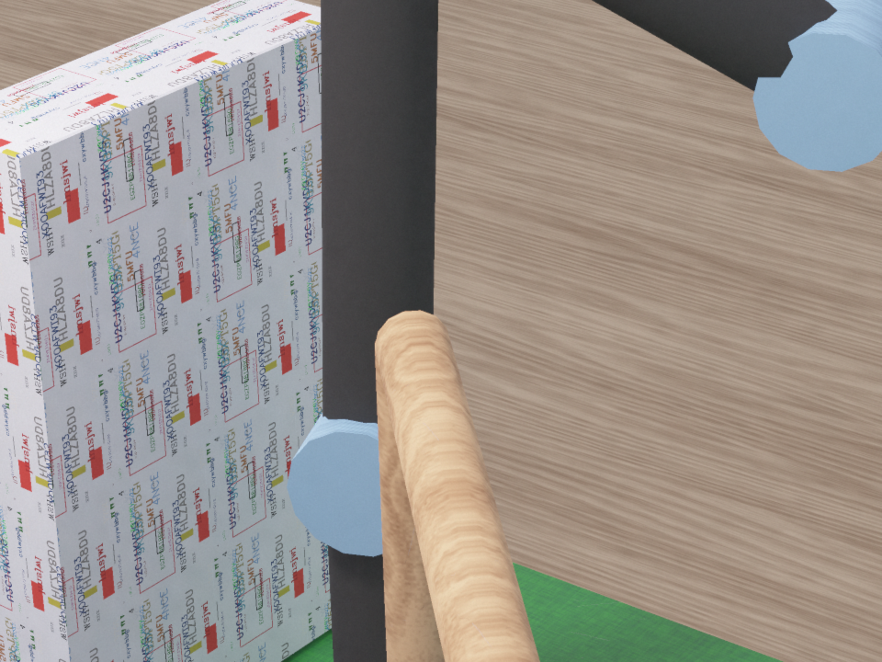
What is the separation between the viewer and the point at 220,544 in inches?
48.11

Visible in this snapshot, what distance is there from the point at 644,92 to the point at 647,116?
0.267 ft

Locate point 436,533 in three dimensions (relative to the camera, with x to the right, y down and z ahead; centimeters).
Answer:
(-0.1, 6.1, 82.8)

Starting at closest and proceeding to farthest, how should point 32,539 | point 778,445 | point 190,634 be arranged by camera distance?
point 32,539
point 190,634
point 778,445

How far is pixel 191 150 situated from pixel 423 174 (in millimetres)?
143

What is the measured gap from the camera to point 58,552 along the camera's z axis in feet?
3.74

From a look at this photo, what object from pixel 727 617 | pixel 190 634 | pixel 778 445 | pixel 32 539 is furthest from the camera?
pixel 778 445

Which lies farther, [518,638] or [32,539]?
[32,539]

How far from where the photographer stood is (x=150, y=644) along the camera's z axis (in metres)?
1.20

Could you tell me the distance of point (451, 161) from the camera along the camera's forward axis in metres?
3.40

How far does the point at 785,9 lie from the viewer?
1.02 metres

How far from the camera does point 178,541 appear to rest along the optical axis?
1.20 metres

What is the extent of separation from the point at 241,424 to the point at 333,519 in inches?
5.42

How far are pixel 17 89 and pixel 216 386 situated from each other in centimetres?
15.9

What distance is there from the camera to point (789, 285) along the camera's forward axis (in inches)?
120.60

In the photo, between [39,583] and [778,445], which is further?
[778,445]

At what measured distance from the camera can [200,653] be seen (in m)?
1.23

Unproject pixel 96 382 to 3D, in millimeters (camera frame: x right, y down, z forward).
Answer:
(-141, 21, 1129)

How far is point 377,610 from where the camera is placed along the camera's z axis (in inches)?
43.71

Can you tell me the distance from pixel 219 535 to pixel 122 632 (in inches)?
2.55

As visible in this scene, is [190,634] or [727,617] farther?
[727,617]

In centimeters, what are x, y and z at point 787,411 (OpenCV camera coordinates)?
(35.4, 8.2, 280.3)

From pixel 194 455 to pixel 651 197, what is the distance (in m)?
2.14
